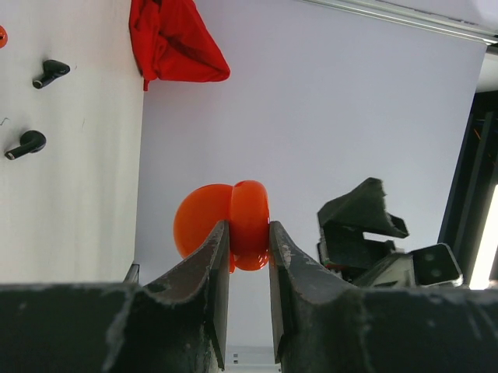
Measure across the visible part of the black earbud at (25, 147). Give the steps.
Physical size ≈ 2.6 cm
Endpoints: (14, 159), (41, 133)
Size in the image = √((41 − 14)² + (159 − 133)²) = 37 px
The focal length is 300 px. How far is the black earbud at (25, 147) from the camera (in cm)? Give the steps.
Distance = focal length × physical size / size in the image = 300 × 2.6 / 37 = 21.1 cm
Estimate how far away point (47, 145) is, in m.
0.243
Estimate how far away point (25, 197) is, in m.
0.216
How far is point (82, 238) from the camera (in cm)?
34.7
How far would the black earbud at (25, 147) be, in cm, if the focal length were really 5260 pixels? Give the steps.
Distance = focal length × physical size / size in the image = 5260 × 2.6 / 37 = 369.6 cm
